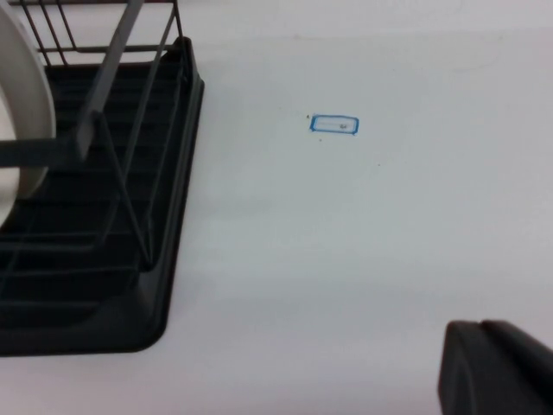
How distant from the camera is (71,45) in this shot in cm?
48.6

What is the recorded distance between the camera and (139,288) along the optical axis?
25.8cm

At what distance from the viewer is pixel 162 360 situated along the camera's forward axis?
0.27 metres

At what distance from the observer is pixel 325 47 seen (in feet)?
1.65

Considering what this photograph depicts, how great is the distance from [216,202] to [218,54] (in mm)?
204

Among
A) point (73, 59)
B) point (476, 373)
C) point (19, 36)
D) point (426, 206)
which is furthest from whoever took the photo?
point (73, 59)

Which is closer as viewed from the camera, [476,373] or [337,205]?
[476,373]

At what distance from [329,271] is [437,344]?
7.2cm

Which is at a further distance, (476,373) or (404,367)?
(404,367)

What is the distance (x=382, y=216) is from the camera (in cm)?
34.2

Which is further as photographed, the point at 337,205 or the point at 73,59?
the point at 73,59

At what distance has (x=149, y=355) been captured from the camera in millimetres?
272

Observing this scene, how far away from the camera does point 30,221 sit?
12.22 inches

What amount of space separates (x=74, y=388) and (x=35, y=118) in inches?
5.46

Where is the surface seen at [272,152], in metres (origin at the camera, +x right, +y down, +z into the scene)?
(-0.002, -0.050, 0.393)

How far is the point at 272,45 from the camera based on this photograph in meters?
0.51

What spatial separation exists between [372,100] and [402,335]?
0.746ft

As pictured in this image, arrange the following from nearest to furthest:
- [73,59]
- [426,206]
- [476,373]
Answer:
[476,373] → [426,206] → [73,59]

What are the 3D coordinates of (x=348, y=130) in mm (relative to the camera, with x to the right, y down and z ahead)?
(58, -70, 411)

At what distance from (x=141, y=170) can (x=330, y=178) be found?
13.0cm

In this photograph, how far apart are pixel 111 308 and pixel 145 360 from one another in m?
0.04

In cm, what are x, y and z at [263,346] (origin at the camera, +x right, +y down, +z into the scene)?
(-0.6, 6.7, 27.4)

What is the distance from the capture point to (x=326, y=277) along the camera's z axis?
0.31 metres
